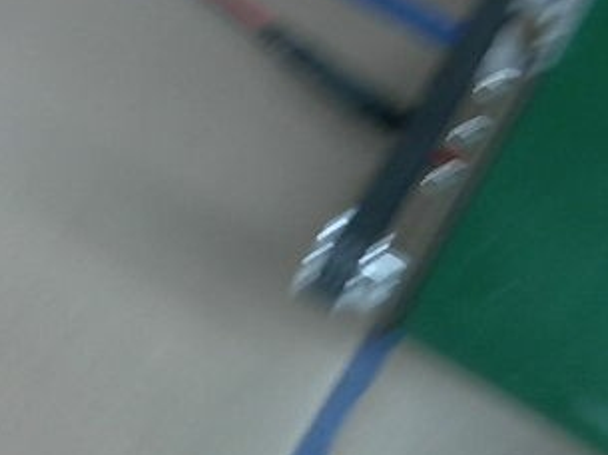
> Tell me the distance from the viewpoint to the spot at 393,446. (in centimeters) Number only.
30.8
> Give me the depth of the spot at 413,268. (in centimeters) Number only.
30.8
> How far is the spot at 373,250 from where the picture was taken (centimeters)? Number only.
26.7
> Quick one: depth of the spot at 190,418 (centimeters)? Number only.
31.5
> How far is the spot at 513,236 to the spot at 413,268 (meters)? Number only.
0.052
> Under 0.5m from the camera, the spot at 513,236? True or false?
True.
